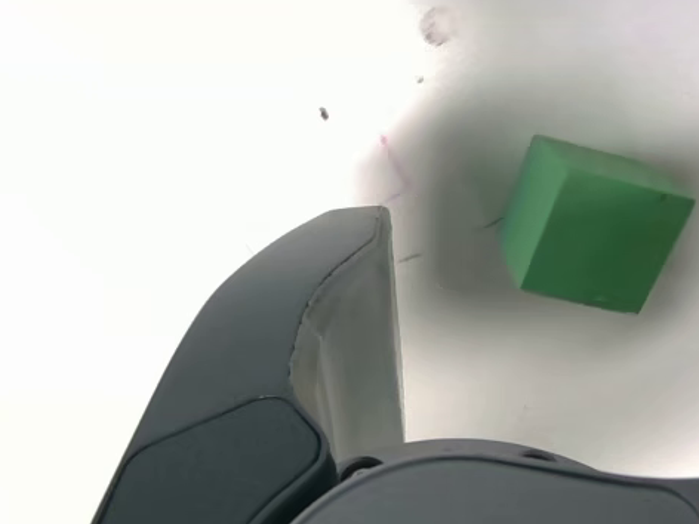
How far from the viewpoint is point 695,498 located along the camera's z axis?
5.3 cm

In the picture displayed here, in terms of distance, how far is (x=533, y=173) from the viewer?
0.180 m

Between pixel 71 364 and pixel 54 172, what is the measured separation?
0.082 m

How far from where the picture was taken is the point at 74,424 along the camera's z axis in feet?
0.836

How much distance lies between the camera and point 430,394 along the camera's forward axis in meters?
0.238

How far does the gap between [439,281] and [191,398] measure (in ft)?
0.488

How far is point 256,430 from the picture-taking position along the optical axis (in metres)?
0.072

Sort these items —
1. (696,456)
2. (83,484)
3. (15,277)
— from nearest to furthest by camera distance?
(15,277), (696,456), (83,484)

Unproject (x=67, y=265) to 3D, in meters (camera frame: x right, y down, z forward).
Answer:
(-0.105, 0.001, 0.221)

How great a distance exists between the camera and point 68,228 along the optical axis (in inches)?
8.41

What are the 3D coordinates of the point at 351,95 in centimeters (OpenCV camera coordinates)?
(0.1, -5.4, 18.7)

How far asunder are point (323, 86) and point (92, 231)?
0.326 feet

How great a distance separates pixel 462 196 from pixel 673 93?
7.5 centimetres

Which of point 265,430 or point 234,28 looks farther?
point 234,28

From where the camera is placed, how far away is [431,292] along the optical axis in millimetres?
218

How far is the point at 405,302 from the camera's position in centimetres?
22.1

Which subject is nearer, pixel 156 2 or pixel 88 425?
pixel 156 2
